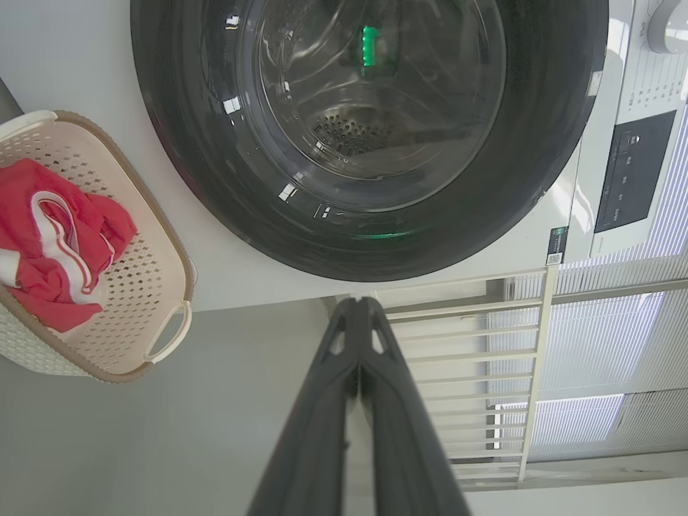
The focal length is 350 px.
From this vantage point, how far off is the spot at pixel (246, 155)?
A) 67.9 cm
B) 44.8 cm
B)
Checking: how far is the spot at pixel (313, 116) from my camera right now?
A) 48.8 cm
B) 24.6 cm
A)
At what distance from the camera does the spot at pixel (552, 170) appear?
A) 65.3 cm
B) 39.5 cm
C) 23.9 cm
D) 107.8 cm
B)
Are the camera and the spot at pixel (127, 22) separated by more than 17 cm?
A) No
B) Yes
B)
